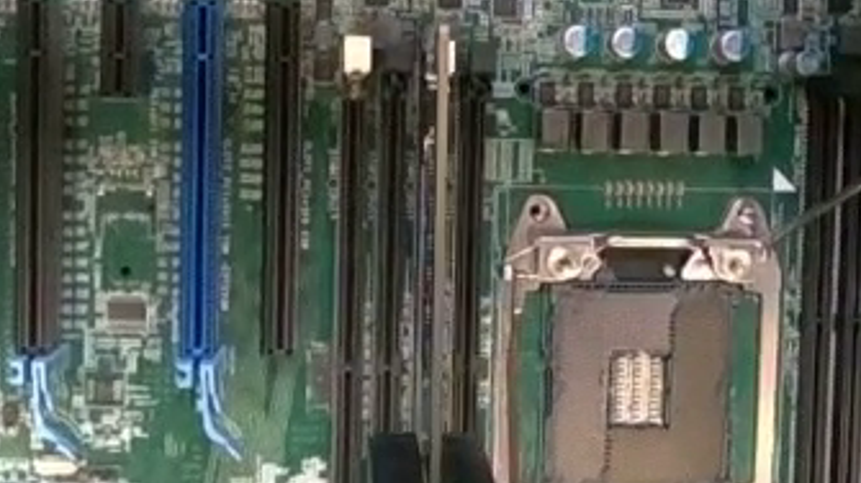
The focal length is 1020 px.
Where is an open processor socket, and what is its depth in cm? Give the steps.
Position in the image: (638, 366)
Edge pixels: (494, 379), (777, 382)
Span in pixels = sqrt((777 - 494)^2 + (382 - 379)^2) = 283 px
True span ≈ 7.7 cm
Distance = focal length * true span / span in pixels = 1020 * 7.7 / 283 = 27.8 cm
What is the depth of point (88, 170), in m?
0.26
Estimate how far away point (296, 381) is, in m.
0.27
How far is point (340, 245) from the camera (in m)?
0.26
